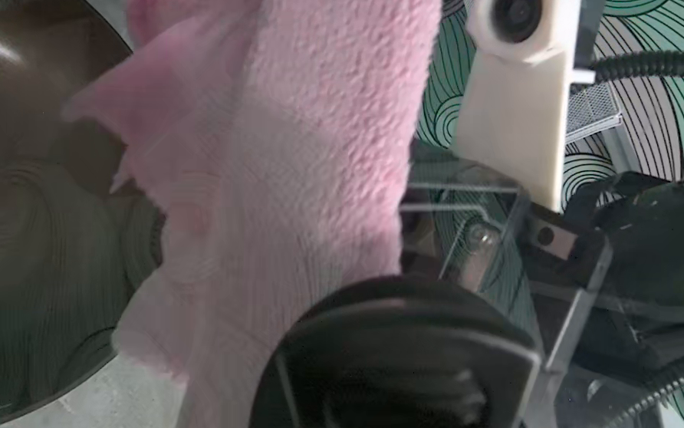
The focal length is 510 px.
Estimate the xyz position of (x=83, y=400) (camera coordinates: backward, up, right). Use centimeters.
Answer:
(-44.9, -12.9, -19.5)

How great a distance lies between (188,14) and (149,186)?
0.044 metres

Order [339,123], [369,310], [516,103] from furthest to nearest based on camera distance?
[516,103]
[339,123]
[369,310]

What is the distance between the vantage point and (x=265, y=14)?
0.398ft

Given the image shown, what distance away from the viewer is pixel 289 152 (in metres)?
0.122

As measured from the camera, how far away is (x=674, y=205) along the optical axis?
0.218m

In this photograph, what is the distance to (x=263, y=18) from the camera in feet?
0.399

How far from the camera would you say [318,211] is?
12.0cm

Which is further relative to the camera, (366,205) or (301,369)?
(366,205)

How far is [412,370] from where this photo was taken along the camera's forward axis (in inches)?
3.09

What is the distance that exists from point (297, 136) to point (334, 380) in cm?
5.7

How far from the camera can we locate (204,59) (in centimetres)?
13.5

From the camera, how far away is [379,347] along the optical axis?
0.259 ft

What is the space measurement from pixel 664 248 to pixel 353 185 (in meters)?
0.175

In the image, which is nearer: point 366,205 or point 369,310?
point 369,310

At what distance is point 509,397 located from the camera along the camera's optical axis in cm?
7.8

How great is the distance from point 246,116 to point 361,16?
0.035 metres

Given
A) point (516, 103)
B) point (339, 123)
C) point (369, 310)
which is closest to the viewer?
point (369, 310)

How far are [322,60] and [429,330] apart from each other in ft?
0.220

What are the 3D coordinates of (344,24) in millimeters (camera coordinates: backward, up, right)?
(-118, 42, 1)

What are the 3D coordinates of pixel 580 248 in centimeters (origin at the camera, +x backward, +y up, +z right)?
(-17.2, -1.1, 8.3)

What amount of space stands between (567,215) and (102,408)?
0.411m

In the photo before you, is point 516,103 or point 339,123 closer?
point 339,123
